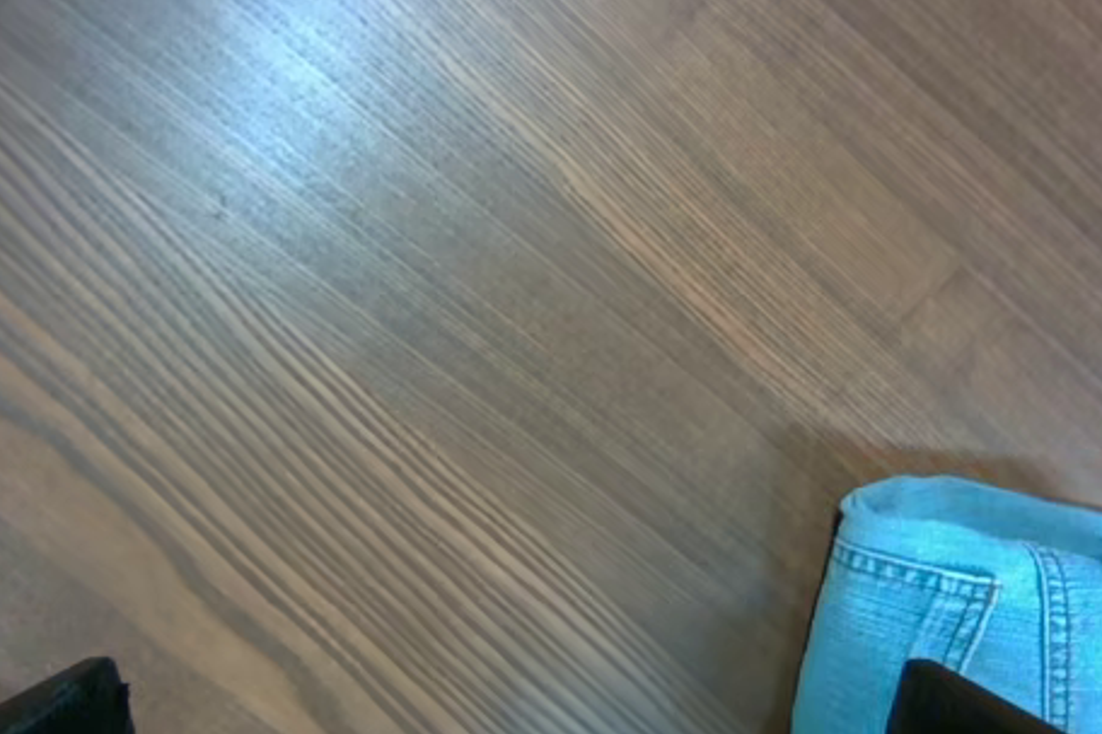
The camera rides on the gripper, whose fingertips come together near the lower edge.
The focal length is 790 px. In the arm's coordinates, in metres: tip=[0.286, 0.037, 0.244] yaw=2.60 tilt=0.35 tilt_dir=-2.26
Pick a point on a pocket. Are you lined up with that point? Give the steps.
Pocket: pixel (905, 609)
Spot straight below the gripper: (480, 435)
Gap right in the picture ≈ 0.178 m
Gap up in the picture ≈ -0.067 m
Picture right, in the arm's axes = (cos(yaw), sin(yaw)) = (cos(2.60), sin(2.60)) = (-0.857, 0.516)
Picture up, in the arm's axes = (-sin(yaw), cos(yaw)) = (-0.516, -0.857)
Move = gap right · picture right + gap up · picture up = 0.178 · (-0.857, 0.516) + (-0.067) · (-0.516, -0.857) = (-0.118, 0.149) m
Goal = tip + move = (0.286, 0.037) + (-0.118, 0.149) = (0.168, 0.186) m
Distance to move = √((-0.118)² + 0.149²) = 0.190 m
Lined up (within 0.02 m)? 0.190 ≥ 0.02, so no
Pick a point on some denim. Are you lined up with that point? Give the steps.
Denim: pixel (1076, 604)
Spot straight below the gripper: (480, 435)
Gap right in the picture ≈ 0.244 m
Gap up in the picture ≈ -0.061 m
Picture right, in the arm's axes = (cos(yaw), sin(yaw)) = (cos(2.60), sin(2.60)) = (-0.857, 0.516)
Picture up, in the arm's axes = (-sin(yaw), cos(yaw)) = (-0.516, -0.857)
Move = gap right · picture right + gap up · picture up = 0.244 · (-0.857, 0.516) + (-0.061) · (-0.516, -0.857) = (-0.178, 0.178) m
Goal = tip + move = (0.286, 0.037) + (-0.178, 0.178) = (0.108, 0.215) m
Distance to move = √((-0.178)² + 0.178²) = 0.252 m
Lined up (within 0.02 m)? 0.252 ≥ 0.02, so no
